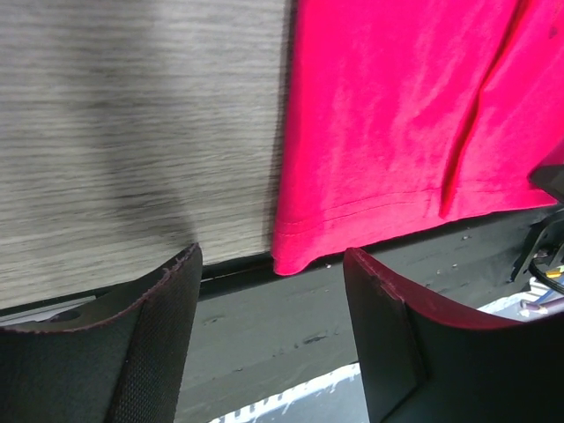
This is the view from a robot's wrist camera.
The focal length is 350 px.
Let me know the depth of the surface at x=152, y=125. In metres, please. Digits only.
0.12
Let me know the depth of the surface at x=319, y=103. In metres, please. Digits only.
0.14
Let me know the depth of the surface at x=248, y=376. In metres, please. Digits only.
0.21
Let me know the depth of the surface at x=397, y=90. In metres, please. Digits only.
0.15
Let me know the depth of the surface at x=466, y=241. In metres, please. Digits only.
0.26
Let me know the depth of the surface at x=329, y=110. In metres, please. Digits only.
0.14
